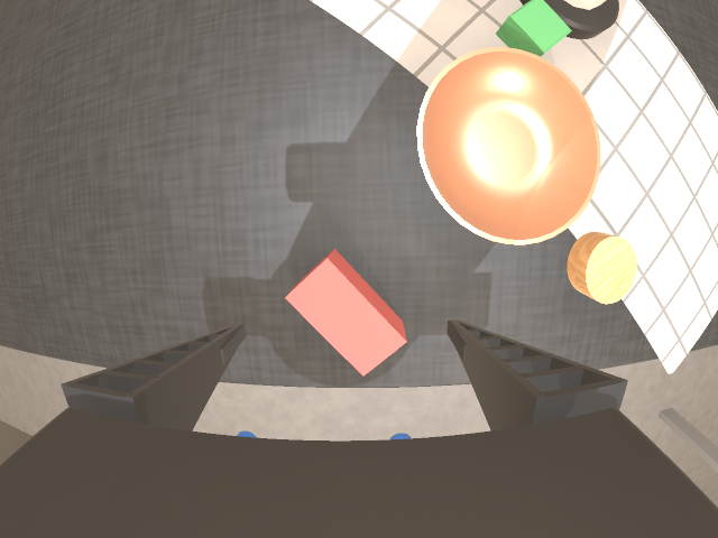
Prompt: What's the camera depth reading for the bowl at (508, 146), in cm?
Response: around 21.1 cm

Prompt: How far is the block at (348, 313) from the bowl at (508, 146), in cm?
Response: around 15.0 cm

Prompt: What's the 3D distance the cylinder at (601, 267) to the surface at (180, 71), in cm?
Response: around 33.1 cm

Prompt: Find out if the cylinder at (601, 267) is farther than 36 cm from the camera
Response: nope

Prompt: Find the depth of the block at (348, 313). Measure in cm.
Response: around 20.5 cm

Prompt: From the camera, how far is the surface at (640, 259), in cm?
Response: around 22.4 cm

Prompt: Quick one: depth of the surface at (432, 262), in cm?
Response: around 23.4 cm

